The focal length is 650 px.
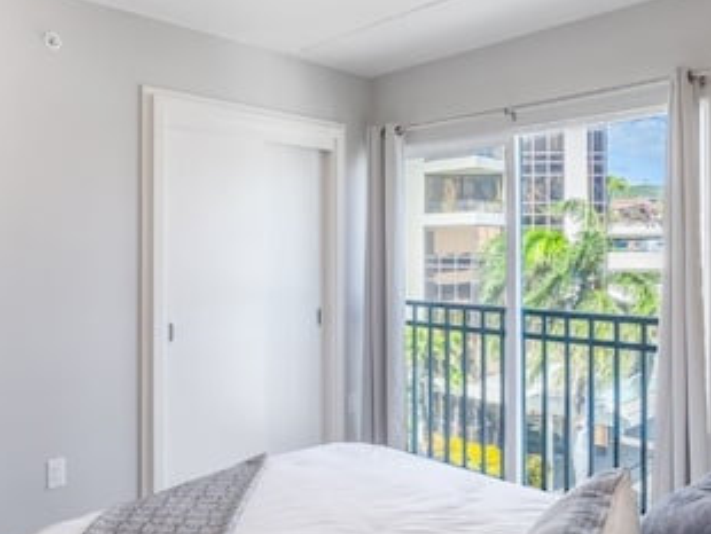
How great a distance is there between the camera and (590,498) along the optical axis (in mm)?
1289

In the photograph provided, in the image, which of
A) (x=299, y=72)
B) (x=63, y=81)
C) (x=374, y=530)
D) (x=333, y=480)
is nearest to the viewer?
(x=374, y=530)

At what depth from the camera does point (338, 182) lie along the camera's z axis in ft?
12.7

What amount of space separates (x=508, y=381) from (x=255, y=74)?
2.07m

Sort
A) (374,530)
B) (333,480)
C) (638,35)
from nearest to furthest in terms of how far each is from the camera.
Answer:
(374,530), (333,480), (638,35)

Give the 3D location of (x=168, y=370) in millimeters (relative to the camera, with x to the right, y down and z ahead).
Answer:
(-912, 494, 3009)

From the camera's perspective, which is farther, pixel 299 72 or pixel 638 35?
pixel 299 72

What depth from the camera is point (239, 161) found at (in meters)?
3.36

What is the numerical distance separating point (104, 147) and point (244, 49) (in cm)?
103

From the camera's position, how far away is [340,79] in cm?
394

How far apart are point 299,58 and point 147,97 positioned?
3.55ft

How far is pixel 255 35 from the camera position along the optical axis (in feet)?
10.7

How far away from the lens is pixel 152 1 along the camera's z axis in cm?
271

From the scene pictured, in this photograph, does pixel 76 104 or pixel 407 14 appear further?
pixel 407 14

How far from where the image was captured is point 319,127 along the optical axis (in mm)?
3759

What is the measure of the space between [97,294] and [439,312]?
211cm

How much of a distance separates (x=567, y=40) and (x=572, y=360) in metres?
1.60

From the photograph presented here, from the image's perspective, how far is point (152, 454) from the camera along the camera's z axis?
113 inches

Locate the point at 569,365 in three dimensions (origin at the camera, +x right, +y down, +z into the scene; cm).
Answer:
(107, 51, 361)

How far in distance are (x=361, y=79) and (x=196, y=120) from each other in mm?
1346

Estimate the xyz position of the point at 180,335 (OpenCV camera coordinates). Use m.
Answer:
(-0.87, 0.33, 3.07)

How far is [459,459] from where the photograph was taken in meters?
4.03
